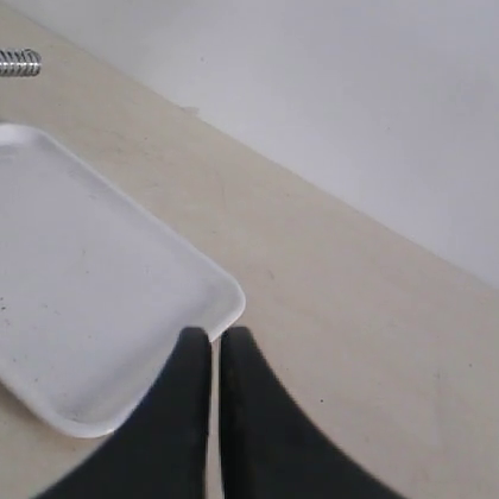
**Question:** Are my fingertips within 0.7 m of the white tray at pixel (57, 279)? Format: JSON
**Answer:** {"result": true}

